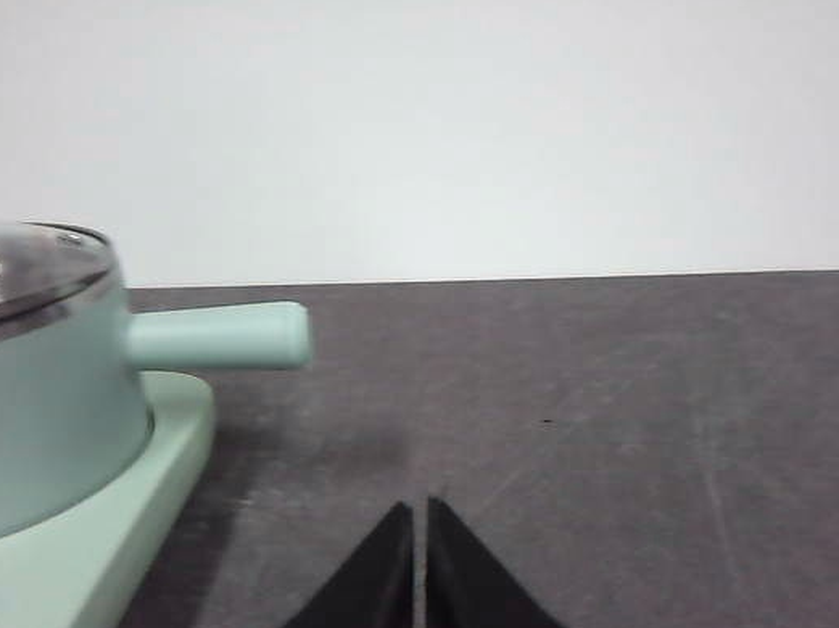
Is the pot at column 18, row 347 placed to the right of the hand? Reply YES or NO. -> NO
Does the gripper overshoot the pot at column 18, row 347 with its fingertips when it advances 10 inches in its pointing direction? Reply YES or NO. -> YES
